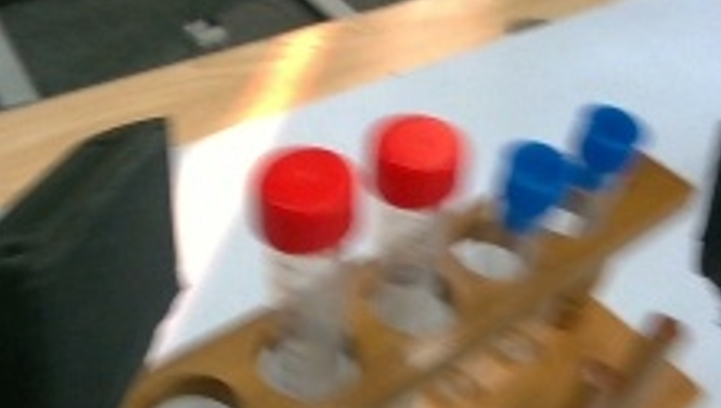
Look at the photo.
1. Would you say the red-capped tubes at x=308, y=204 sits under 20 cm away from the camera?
Yes
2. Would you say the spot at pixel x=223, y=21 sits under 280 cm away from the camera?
Yes
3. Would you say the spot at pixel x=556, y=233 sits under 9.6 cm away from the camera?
No
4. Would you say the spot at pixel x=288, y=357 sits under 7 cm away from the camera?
No
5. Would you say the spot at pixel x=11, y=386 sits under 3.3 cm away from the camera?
No
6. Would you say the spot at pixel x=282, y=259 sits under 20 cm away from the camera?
Yes
